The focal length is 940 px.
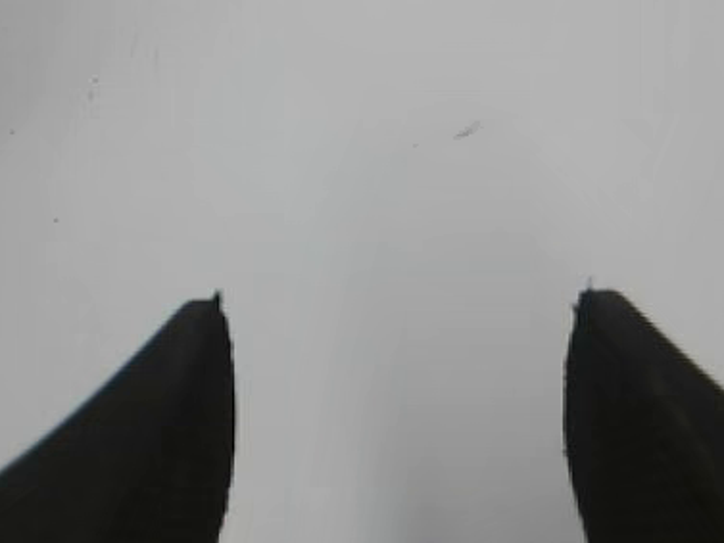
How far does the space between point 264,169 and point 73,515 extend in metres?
0.28

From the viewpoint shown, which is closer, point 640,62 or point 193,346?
point 193,346

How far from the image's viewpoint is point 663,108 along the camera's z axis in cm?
34.4

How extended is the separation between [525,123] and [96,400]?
10.85 inches

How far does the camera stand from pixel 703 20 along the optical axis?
359 millimetres

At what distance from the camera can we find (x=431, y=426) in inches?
11.98

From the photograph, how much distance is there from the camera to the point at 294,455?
0.31m

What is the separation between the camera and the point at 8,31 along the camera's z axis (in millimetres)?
398

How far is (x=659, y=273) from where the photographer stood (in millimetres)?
316

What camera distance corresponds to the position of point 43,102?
0.38m

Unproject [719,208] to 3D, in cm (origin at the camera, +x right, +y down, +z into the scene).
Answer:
(12.5, -2.2, 32.4)

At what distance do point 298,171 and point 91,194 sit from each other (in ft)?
0.26

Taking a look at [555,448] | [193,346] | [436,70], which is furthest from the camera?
[436,70]

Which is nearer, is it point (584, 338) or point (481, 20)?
point (584, 338)

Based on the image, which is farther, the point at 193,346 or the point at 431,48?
the point at 431,48

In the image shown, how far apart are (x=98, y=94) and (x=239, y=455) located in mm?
160

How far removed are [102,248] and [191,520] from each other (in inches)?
10.13

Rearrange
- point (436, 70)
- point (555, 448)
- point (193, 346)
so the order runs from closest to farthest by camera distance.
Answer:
point (193, 346) < point (555, 448) < point (436, 70)

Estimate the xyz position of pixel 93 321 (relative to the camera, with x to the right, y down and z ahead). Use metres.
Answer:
(-0.093, 0.017, 0.335)

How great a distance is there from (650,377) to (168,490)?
0.160ft

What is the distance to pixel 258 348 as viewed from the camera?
0.32 metres

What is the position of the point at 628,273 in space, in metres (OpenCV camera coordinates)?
(0.091, 0.001, 0.317)

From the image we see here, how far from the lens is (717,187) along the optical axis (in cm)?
32.7
